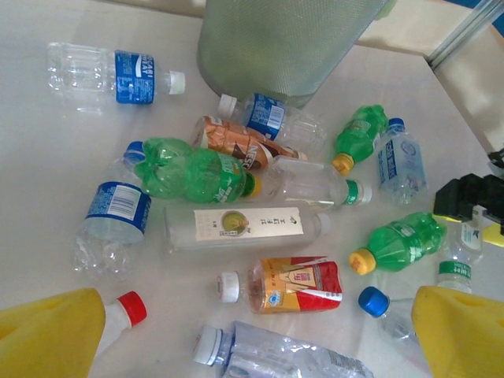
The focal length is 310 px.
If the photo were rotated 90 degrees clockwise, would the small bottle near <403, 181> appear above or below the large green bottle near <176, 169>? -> below
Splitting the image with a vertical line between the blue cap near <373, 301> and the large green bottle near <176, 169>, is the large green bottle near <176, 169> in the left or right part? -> left
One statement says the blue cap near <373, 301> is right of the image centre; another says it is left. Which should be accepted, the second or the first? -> the first
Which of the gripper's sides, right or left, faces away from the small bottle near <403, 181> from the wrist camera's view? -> left
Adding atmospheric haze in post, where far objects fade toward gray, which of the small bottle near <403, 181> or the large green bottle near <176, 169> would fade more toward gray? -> the small bottle
